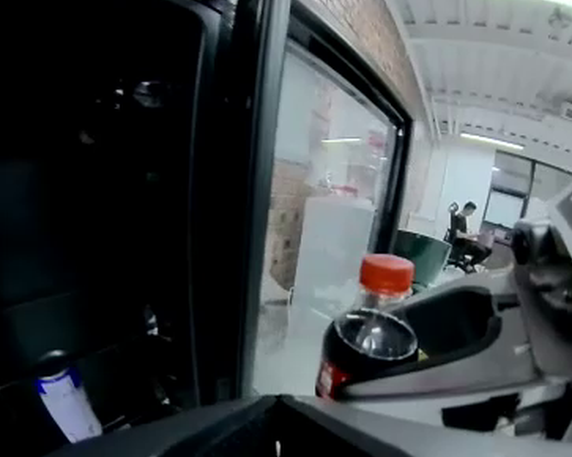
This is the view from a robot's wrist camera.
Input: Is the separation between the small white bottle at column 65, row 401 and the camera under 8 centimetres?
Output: No.
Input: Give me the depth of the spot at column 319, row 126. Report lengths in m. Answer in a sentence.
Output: The spot at column 319, row 126 appears at a camera distance of 0.28 metres.
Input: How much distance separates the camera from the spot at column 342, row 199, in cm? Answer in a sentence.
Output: The distance from the camera to the spot at column 342, row 199 is 36 centimetres.
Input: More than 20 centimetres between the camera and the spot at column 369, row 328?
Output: No.
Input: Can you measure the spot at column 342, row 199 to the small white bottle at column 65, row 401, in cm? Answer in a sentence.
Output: The straight-line distance between the spot at column 342, row 199 and the small white bottle at column 65, row 401 is 45 centimetres.
